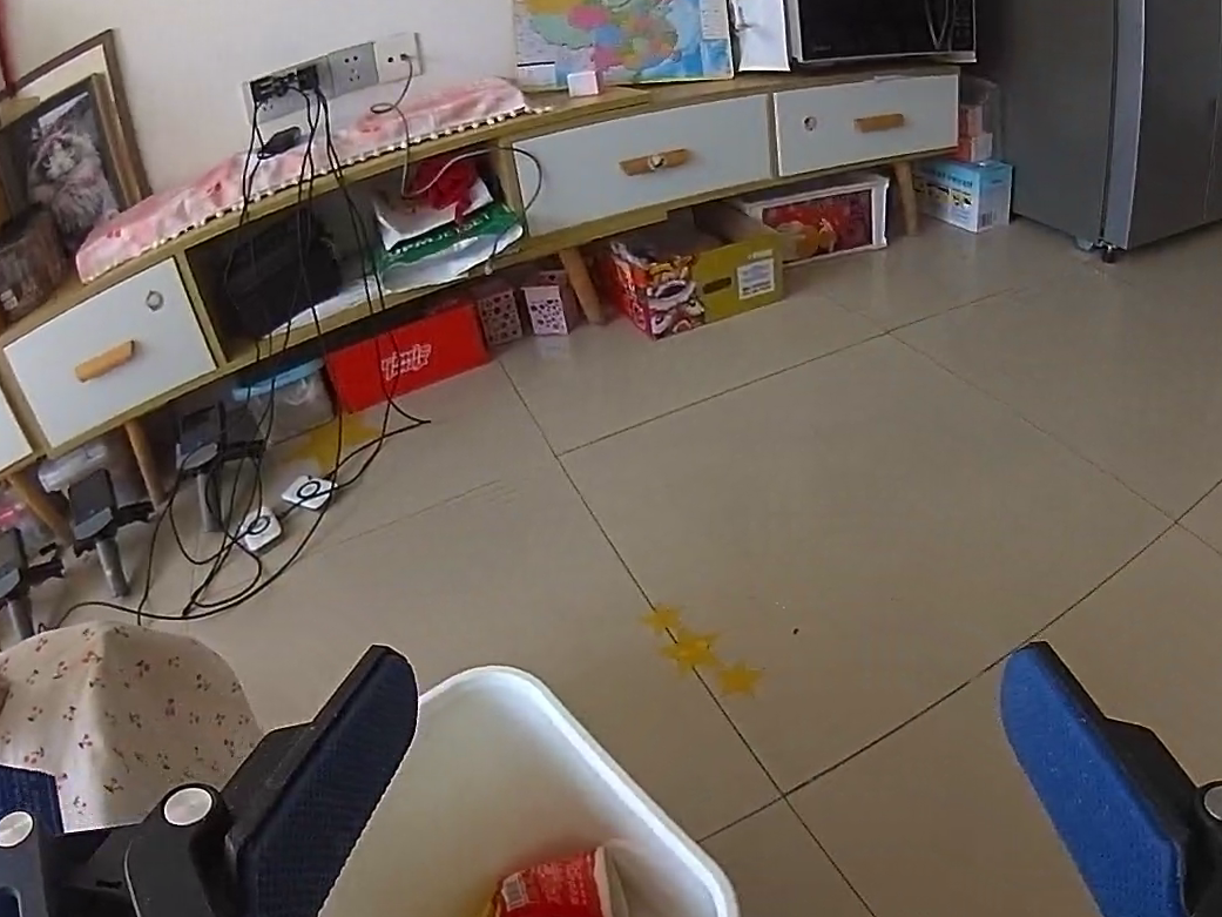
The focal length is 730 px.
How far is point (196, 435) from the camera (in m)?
0.954
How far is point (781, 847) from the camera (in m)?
0.529
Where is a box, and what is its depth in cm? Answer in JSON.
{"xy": [702, 267], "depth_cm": 121.9}
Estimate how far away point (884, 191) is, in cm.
144.2
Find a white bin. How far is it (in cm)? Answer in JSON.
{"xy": [500, 786], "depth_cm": 40.4}
